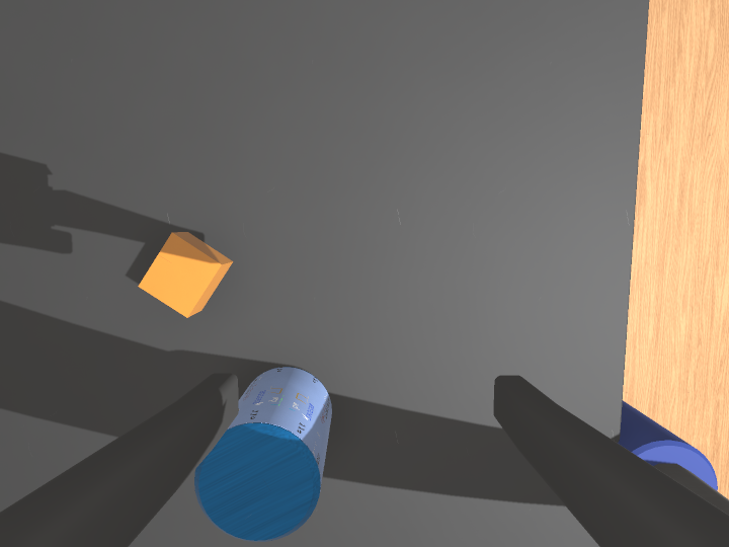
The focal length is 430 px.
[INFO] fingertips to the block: 228 millimeters
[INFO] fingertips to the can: 142 millimeters
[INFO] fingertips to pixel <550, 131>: 290 millimeters
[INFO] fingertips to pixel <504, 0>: 329 millimeters
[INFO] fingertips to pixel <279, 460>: 141 millimeters
